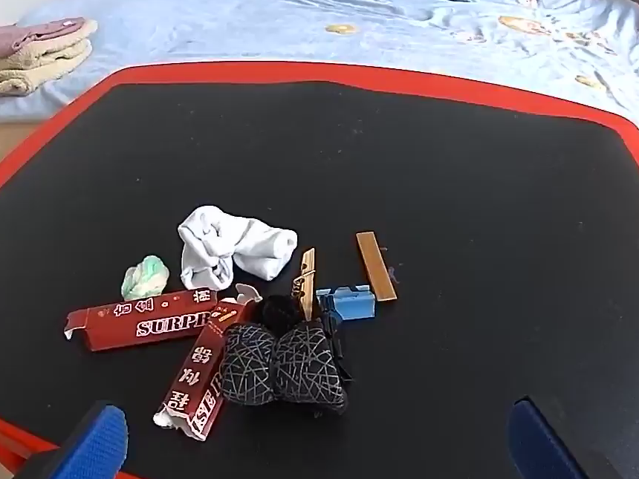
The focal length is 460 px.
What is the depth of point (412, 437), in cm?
20.7
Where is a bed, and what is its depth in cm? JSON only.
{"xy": [463, 16], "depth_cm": 106.6}
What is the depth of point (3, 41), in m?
0.650
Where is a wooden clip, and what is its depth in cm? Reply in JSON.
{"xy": [306, 273], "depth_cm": 27.0}
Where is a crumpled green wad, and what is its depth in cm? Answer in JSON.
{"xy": [145, 275], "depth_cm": 26.4}
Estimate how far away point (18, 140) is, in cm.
73.9
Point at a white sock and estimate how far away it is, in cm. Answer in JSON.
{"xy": [233, 247], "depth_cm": 26.8}
